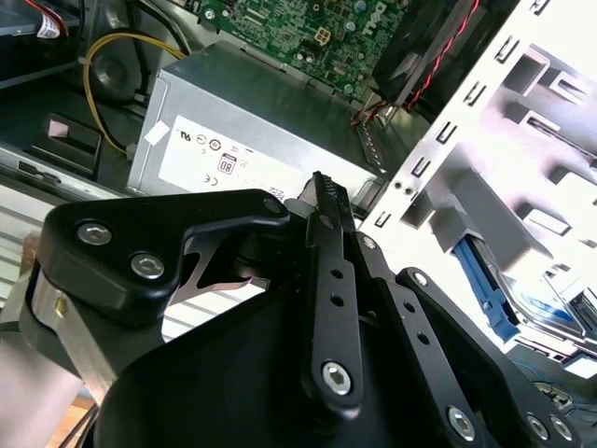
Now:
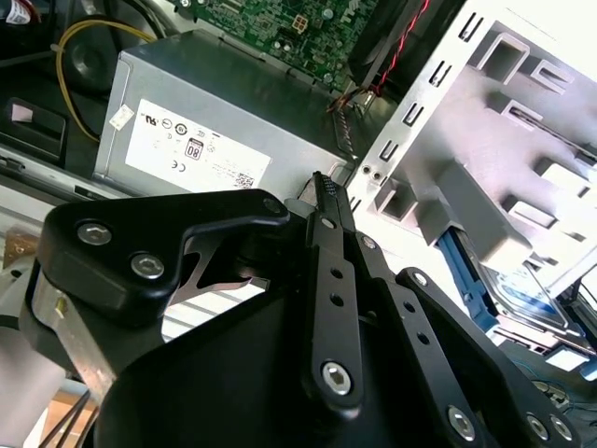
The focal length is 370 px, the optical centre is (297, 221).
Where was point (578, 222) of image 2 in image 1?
[592, 229]
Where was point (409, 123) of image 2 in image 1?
[442, 141]
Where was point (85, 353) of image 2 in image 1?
on the gripper
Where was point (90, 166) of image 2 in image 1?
[122, 179]
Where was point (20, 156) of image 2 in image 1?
[57, 171]
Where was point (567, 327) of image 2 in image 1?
[585, 335]
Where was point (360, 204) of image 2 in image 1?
[390, 218]
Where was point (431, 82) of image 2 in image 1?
[465, 102]
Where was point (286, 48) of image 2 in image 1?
[308, 59]
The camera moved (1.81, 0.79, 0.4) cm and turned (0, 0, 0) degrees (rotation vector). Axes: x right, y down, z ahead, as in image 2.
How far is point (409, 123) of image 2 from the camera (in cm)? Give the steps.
In image 1: (442, 141)
Lens distortion: small
Without the rotation = (442, 141) rotated by (0, 0, 0) degrees = (442, 141)
Shift in x = 442 - 409 = 33 px
Pixels from centre = 442 - 297 = 145 px
Depth = (focal length × move right - pixels from centre × move ahead) / shift = (370 × 1.81 - 145 × 0.4) / 33 = (669.7 - 58) / 33 = 611.7 / 33 = 18.5 cm
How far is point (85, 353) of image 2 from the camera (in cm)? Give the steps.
In image 1: it moves with the camera, so can't triangulate
Depth ≈ 6.9 cm
